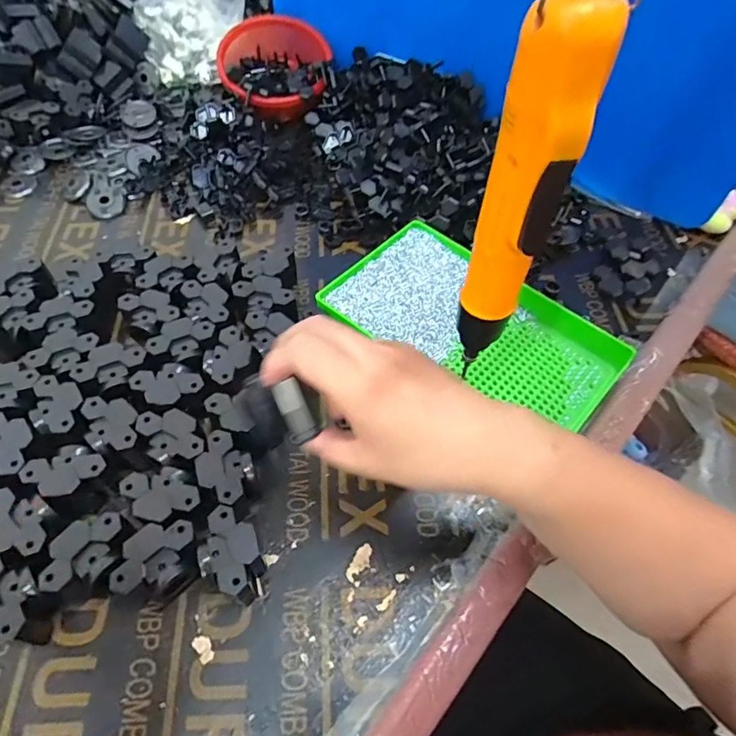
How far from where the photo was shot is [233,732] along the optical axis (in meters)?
0.300

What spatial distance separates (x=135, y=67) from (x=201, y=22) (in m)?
0.109

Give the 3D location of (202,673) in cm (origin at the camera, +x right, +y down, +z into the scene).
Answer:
(-10.8, 20.0, 31.7)

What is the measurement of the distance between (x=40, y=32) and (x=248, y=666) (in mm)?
744

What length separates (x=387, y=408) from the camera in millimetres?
252

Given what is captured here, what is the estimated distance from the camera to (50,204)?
57.1 centimetres

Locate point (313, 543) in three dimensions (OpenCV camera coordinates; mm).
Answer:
(-41, 131, 366)

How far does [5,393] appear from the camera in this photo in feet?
1.250

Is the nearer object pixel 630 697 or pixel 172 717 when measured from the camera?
pixel 172 717

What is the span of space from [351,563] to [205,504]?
11.3 cm

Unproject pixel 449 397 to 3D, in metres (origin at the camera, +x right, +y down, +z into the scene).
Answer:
(0.044, 0.016, 0.270)

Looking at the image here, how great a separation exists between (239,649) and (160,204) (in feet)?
1.560

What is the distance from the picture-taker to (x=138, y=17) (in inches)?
25.73

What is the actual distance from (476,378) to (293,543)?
0.680ft

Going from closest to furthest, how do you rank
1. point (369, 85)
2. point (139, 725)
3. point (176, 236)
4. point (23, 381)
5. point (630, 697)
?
point (139, 725) → point (23, 381) → point (630, 697) → point (176, 236) → point (369, 85)

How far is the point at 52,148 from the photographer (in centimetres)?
60.6

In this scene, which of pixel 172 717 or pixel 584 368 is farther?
pixel 584 368

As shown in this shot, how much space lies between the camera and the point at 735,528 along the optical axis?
31.9 cm

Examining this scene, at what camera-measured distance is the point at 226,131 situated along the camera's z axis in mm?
611

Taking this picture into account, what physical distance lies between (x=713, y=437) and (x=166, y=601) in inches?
36.28

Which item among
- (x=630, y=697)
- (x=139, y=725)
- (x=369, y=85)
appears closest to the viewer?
(x=139, y=725)

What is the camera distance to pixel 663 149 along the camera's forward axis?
0.658 meters
